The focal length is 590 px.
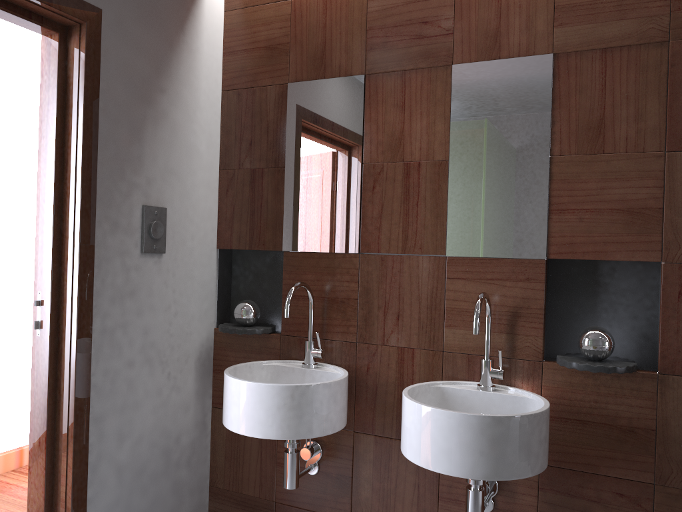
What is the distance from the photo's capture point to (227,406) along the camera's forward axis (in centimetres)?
188

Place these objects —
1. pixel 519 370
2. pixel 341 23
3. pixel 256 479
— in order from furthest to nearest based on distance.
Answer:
pixel 256 479 > pixel 341 23 > pixel 519 370

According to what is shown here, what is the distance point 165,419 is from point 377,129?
129 centimetres

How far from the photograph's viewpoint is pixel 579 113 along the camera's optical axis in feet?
5.89

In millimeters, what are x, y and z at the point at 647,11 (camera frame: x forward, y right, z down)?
(1717, 892, -710)

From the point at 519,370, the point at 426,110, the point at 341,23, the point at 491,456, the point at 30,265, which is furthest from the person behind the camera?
the point at 30,265

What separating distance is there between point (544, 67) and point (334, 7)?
31.6 inches

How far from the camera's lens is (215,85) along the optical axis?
92.0 inches

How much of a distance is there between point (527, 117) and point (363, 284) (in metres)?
0.77

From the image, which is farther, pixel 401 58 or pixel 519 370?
pixel 401 58

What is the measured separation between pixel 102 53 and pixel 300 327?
113 centimetres

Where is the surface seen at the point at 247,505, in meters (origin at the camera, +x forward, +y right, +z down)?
(2.30, -0.36, 0.97)

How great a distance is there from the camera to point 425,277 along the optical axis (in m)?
2.00

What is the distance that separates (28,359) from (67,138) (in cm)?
209

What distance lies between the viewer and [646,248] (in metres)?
1.71

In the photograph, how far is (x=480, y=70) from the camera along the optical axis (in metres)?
1.92

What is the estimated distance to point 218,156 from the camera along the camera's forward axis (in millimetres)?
2372

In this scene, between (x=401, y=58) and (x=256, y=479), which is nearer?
(x=401, y=58)

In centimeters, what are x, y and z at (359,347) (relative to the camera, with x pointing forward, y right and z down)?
(210, 7, 32)

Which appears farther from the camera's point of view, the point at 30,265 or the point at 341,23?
the point at 30,265

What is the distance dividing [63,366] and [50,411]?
140 mm

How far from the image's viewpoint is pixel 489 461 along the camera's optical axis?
4.95ft

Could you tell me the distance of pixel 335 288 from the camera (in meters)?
2.14
